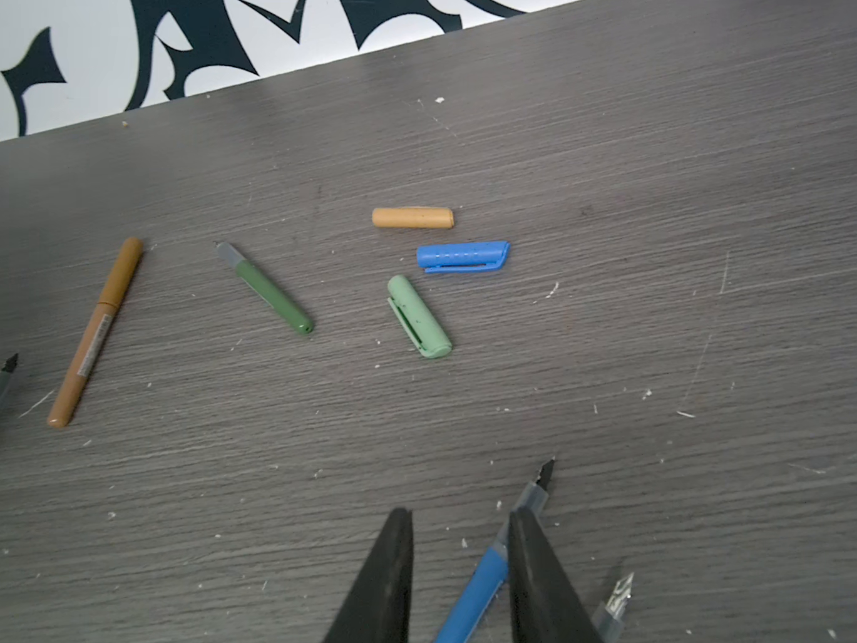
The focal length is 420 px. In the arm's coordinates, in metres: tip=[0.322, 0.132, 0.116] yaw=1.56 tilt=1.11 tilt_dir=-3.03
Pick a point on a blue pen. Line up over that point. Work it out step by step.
Blue pen: at (462, 620)
Where the gripper would land: (519, 569)
Offset right in the image ≈ -0.022 m
Offset up in the image ≈ -0.016 m
Image right, in the arm's axes = (cos(yaw), sin(yaw)) = (cos(1.56), sin(1.56)) = (0.011, 1.000)
Image up, in the arm's axes = (-sin(yaw), cos(yaw)) = (-1.000, 0.011)
Move = offset right · image right + offset up · image up = -0.022 · (0.011, 1.000) + (-0.016) · (-1.000, 0.011) = (0.016, -0.022) m
Target = tip + move = (0.322, 0.132) + (0.016, -0.022) = (0.338, 0.110) m
Length of the move = √(0.016² + (-0.022)²) = 0.027 m
Already lined up (within 0.02 m)? 0.027 ≥ 0.02, so no
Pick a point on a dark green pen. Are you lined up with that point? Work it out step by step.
Dark green pen: at (266, 289)
Where the gripper would land: (519, 569)
Offset right in the image ≈ -0.153 m
Offset up in the image ≈ 0.151 m
Image right, in the arm's axes = (cos(yaw), sin(yaw)) = (cos(1.56), sin(1.56)) = (0.011, 1.000)
Image up, in the arm's axes = (-sin(yaw), cos(yaw)) = (-1.000, 0.011)
Move = offset right · image right + offset up · image up = -0.153 · (0.011, 1.000) + 0.151 · (-1.000, 0.011) = (-0.153, -0.151) m
Target = tip + move = (0.322, 0.132) + (-0.153, -0.151) = (0.169, -0.019) m
Length of the move = √((-0.153)² + (-0.151)²) = 0.215 m
Lined up (within 0.02 m)? 0.215 ≥ 0.02, so no
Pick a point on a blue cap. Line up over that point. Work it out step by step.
Blue cap: at (483, 255)
Where the gripper would land: (519, 569)
Offset right in the image ≈ -0.007 m
Offset up in the image ≈ 0.153 m
Image right, in the arm's axes = (cos(yaw), sin(yaw)) = (cos(1.56), sin(1.56)) = (0.011, 1.000)
Image up, in the arm's axes = (-sin(yaw), cos(yaw)) = (-1.000, 0.011)
Move = offset right · image right + offset up · image up = -0.007 · (0.011, 1.000) + 0.153 · (-1.000, 0.011) = (-0.153, -0.005) m
Target = tip + move = (0.322, 0.132) + (-0.153, -0.005) = (0.169, 0.127) m
Length of the move = √((-0.153)² + (-0.005)²) = 0.153 m
Already lined up (within 0.02 m)? 0.153 ≥ 0.02, so no
